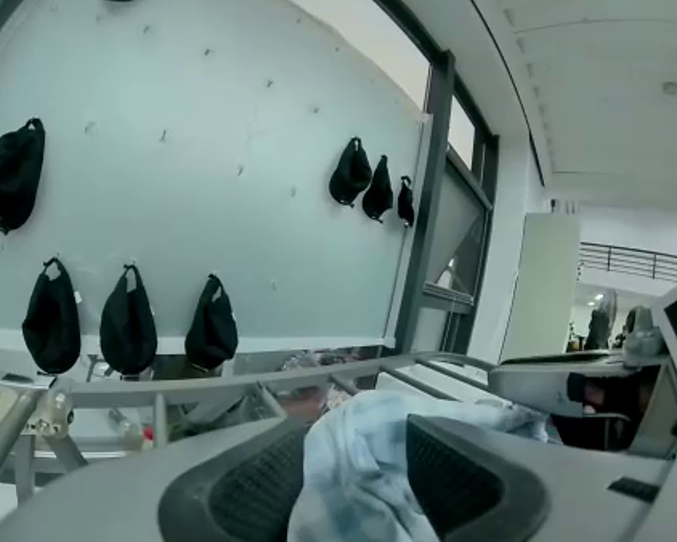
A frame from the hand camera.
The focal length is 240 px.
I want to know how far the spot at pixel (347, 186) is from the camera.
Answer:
83.2 centimetres
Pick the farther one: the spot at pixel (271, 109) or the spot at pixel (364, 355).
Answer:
The spot at pixel (364, 355)
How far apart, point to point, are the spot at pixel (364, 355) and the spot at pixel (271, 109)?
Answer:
106.4 centimetres
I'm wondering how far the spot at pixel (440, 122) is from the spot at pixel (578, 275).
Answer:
132.4 centimetres
